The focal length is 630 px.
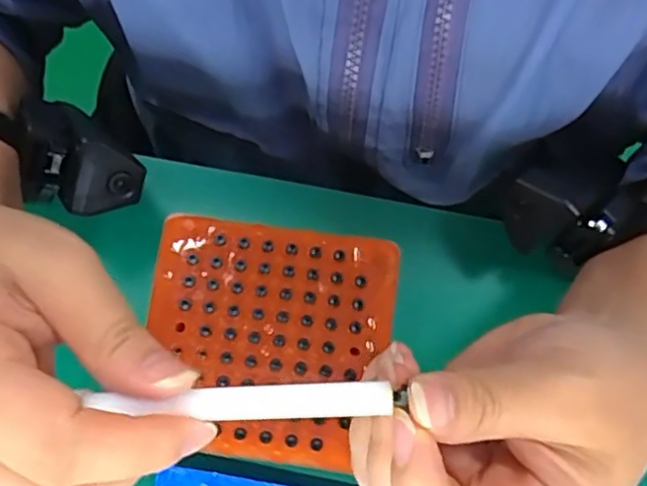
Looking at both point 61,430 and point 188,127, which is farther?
point 188,127

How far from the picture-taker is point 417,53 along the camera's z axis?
9.91 inches

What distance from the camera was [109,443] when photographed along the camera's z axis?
144 millimetres

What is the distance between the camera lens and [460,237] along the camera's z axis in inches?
12.38

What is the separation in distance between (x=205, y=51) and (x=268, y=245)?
0.10m

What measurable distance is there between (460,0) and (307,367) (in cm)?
14.7

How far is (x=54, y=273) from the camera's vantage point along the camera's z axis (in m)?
0.17

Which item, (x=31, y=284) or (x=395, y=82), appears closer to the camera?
(x=31, y=284)

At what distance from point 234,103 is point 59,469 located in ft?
0.65

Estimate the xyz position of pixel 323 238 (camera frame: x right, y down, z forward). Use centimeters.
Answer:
(0.0, -0.2, 23.5)

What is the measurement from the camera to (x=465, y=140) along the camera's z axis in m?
0.28

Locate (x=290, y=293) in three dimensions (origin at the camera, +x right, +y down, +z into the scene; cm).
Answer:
(-1.2, 1.9, 23.1)

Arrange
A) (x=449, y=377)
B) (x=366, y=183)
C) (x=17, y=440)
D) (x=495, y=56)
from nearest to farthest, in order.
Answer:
(x=17, y=440) < (x=449, y=377) < (x=495, y=56) < (x=366, y=183)

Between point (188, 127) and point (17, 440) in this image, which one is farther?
point (188, 127)

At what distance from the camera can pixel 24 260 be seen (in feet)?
0.55

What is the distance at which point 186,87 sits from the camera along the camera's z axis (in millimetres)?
300

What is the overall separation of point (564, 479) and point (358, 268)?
9.7cm

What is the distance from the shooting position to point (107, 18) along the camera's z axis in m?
0.33

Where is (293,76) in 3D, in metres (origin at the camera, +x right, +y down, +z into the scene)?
(-0.015, -0.080, 0.300)

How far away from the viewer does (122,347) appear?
165 millimetres

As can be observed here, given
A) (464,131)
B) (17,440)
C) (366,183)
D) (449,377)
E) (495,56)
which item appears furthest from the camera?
(366,183)

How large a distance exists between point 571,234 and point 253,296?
0.14m

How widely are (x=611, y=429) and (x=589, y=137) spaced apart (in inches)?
7.96
